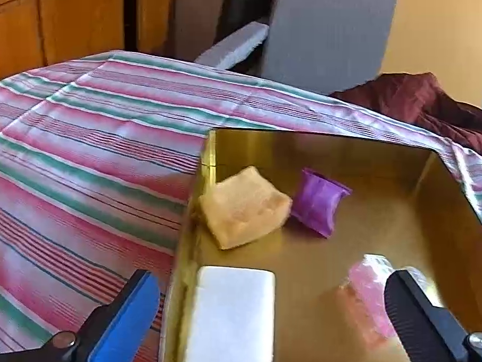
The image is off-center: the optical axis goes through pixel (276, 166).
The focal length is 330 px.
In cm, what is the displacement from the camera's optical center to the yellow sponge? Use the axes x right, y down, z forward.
[-2.4, 2.2, 29.2]
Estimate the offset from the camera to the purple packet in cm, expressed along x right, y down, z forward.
[4.9, 1.9, 31.4]
